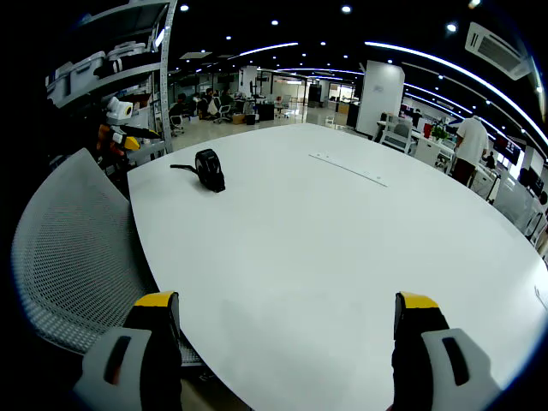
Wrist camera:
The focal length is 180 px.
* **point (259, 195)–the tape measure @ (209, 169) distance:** 13.1 cm.
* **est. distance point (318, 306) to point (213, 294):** 13.9 cm.
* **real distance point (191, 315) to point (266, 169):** 43.5 cm.
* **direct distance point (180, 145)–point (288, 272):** 365.1 cm.
